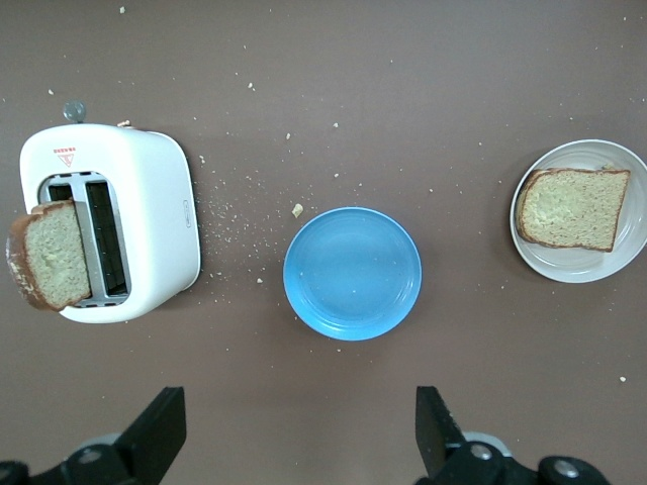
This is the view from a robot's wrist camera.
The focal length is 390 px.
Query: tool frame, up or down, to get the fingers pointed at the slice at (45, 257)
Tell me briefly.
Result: You'd move up.
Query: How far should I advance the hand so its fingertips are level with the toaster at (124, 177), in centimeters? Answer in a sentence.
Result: Only counting the approach direction, the toaster at (124, 177) is forward of the fingertip plane by 26.1 centimeters.
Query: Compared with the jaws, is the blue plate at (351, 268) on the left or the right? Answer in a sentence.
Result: Horizontally, the blue plate at (351, 268) is offset from the gripper to the right.
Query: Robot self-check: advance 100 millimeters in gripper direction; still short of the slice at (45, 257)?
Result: yes
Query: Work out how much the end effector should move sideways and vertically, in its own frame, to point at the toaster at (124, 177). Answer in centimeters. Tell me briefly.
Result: Move 20.5 centimeters to the left and 11.4 centimeters up.
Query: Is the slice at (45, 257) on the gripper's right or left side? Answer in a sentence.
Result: Compared with the jaws, the slice at (45, 257) is off to the left.
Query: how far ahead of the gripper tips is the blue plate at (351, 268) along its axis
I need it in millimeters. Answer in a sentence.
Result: Looking down the gripper's axis, the fingertips are behind the blue plate at (351, 268) by 418 millimeters.
